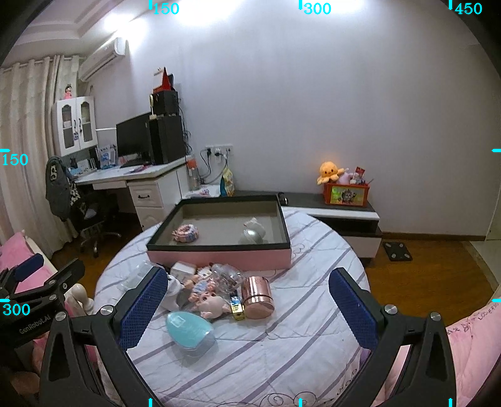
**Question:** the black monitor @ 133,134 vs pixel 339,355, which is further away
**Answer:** the black monitor @ 133,134

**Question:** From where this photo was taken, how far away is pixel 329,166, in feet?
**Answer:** about 4.0 ft

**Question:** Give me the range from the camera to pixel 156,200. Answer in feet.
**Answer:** about 4.1 ft

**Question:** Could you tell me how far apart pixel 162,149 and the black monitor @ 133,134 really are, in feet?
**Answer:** about 1.7 ft

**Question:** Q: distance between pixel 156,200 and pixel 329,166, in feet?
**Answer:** about 4.0 ft

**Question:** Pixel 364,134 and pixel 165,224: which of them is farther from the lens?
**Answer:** pixel 364,134

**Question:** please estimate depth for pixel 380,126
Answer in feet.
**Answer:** about 3.7 ft

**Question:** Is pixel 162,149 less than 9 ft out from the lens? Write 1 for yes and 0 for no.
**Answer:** 1

